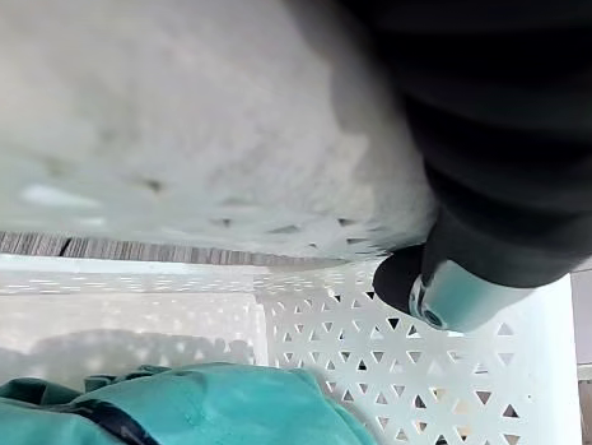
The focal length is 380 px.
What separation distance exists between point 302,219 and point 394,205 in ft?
0.06

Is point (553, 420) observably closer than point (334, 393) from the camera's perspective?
Yes

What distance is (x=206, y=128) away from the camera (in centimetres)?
5.3

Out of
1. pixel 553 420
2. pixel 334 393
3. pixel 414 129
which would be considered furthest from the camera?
pixel 334 393

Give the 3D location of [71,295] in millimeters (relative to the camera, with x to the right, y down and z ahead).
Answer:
(-106, 35, 195)

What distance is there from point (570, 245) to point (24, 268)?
0.13 m

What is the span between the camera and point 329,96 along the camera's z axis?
0.184 feet

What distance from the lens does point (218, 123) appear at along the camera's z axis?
0.05 meters

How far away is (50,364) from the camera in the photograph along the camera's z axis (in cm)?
18.5

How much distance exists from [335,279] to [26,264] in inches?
5.31

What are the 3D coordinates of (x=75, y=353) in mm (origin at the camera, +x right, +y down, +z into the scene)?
(-105, 63, 193)

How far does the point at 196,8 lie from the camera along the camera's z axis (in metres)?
0.05

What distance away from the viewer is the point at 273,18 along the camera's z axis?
5.0 centimetres

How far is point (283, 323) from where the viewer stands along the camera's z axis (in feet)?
0.78

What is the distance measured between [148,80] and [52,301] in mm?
180

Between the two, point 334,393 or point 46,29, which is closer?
point 46,29

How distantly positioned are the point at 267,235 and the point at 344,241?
0.02 meters

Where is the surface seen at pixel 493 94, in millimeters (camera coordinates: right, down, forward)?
(26, -17, 50)

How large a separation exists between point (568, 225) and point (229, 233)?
2.34 inches

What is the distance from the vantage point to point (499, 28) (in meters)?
0.05

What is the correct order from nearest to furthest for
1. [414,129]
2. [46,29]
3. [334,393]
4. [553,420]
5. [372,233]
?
[46,29], [414,129], [372,233], [553,420], [334,393]

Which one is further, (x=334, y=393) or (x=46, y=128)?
(x=334, y=393)

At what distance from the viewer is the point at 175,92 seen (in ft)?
0.16
